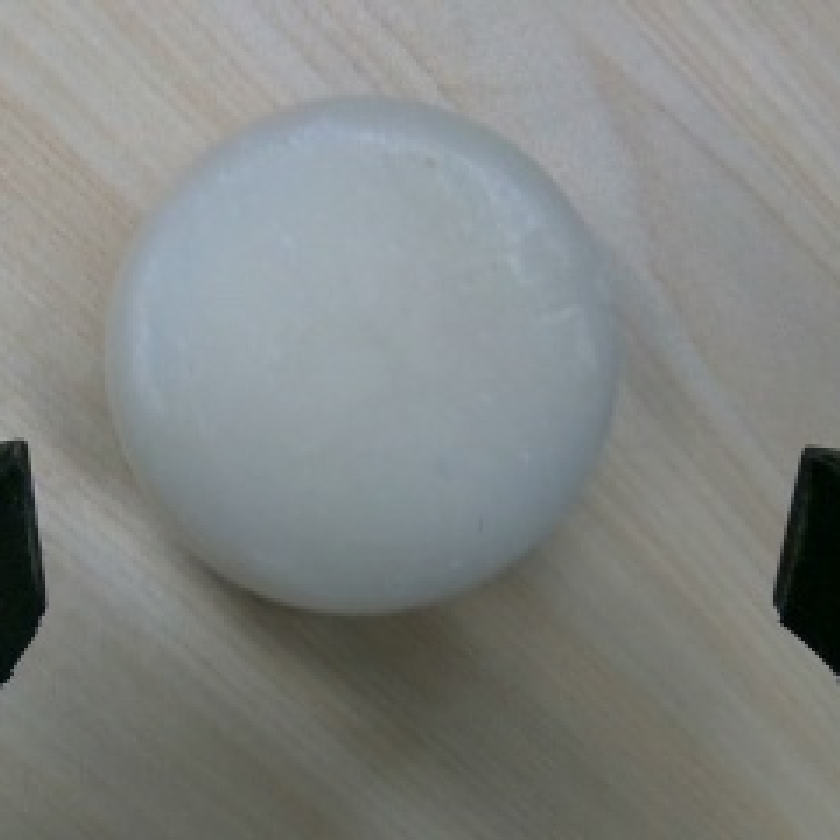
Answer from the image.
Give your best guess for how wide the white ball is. 6.4 cm.
